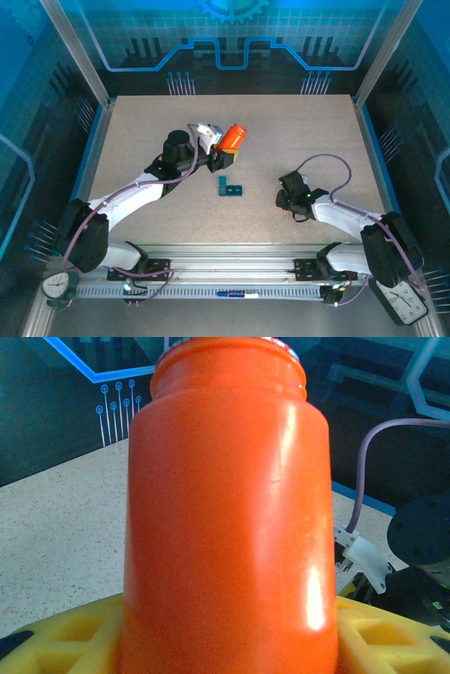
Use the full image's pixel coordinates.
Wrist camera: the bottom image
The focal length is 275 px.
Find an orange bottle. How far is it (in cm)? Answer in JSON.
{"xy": [225, 513], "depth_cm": 4.9}
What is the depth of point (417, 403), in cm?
52.6
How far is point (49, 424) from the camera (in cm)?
49.3
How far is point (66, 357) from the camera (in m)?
0.47
